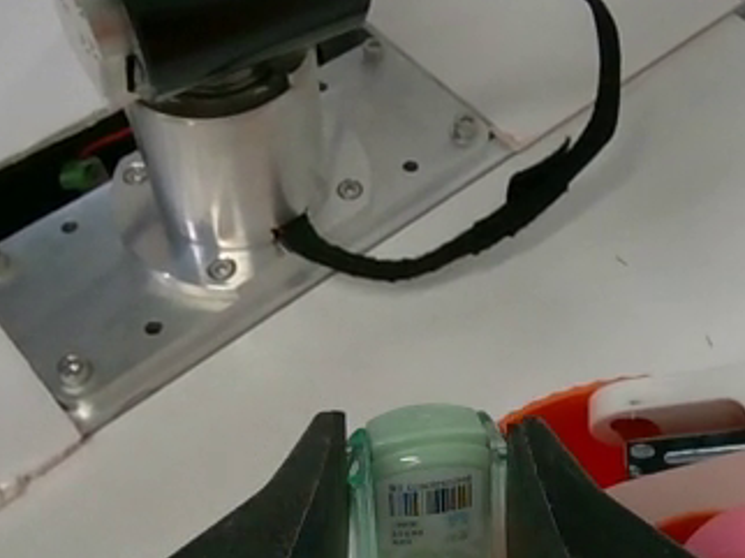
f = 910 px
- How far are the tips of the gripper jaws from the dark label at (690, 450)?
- 0.074 m
